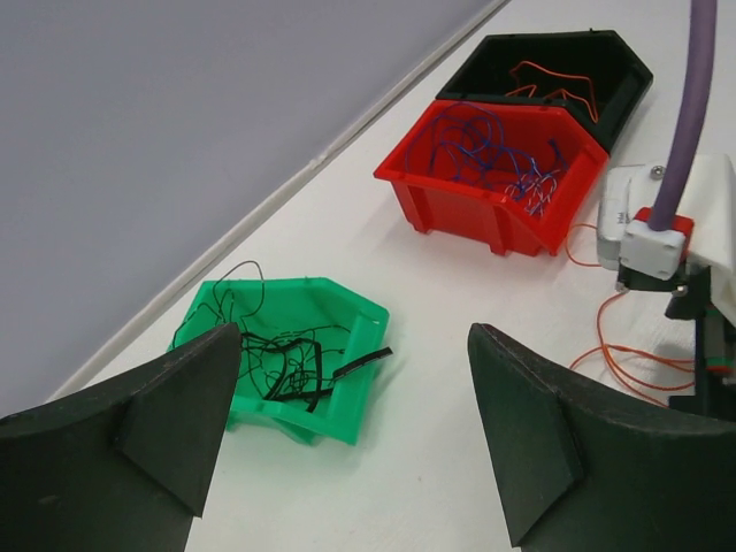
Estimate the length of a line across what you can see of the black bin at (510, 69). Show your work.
True size ≈ 18.0 cm
Edges: (476, 49), (639, 100)
Size in the image = √((639 - 476)² + (100 - 49)²) = 171 px
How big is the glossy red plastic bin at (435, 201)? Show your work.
True size ≈ 18.1 cm
Edges: (398, 143), (585, 196)
Size in the image = √((585 - 398)² + (196 - 143)²) = 194 px
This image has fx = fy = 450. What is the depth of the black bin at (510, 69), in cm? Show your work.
Depth = focal length × true size / size in the image = 450 × 18.0 / 171 = 47.4 cm
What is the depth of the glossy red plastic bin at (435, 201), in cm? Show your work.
Depth = focal length × true size / size in the image = 450 × 18.1 / 194 = 42.0 cm
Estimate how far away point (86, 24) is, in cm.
42.1
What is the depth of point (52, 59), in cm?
41.6
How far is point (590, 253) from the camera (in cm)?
39.0
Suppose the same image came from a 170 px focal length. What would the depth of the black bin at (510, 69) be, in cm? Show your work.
Depth = focal length × true size / size in the image = 170 × 18.0 / 171 = 17.9 cm
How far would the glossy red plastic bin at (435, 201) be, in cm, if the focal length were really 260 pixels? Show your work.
Depth = focal length × true size / size in the image = 260 × 18.1 / 194 = 24.3 cm
